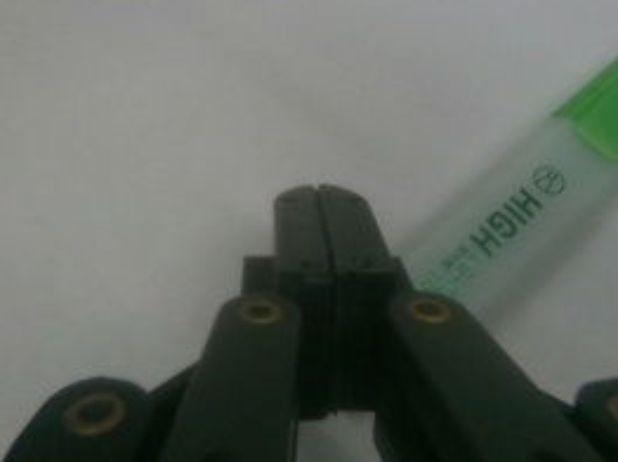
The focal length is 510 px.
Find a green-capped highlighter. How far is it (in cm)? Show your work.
Pixel: (548, 187)
Edge pixels: (527, 139), (592, 214)
Apparent span = √((592 − 527)² + (214 − 139)²) = 99 px
Physical span ≈ 2.4 cm
Depth = focal length × physical span ÷ apparent span = 510 × 2.4 ÷ 99 = 12.4 cm
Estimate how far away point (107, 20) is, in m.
0.156
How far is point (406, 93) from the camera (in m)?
0.146
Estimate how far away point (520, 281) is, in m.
0.124
